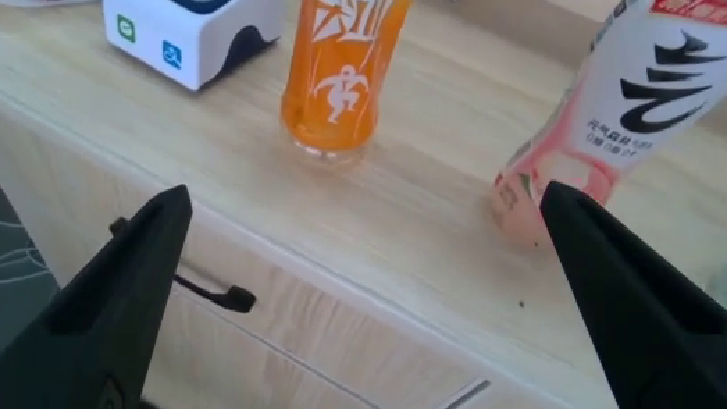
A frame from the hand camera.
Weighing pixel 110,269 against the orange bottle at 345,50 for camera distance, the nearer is pixel 110,269.
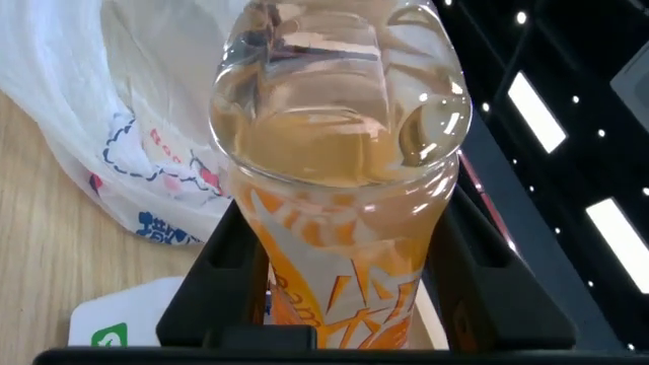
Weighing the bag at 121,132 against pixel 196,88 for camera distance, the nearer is the bag at 121,132.
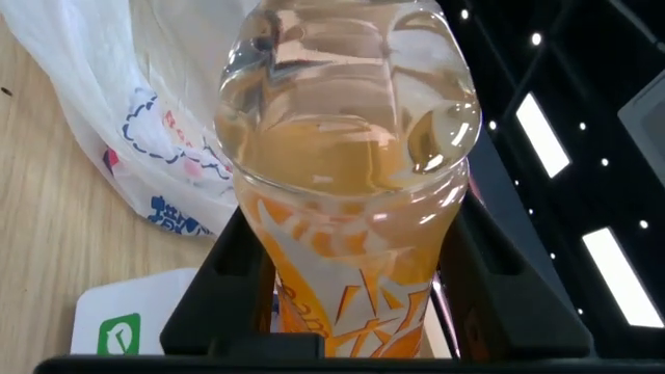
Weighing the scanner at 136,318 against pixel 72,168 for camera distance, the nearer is the scanner at 136,318.
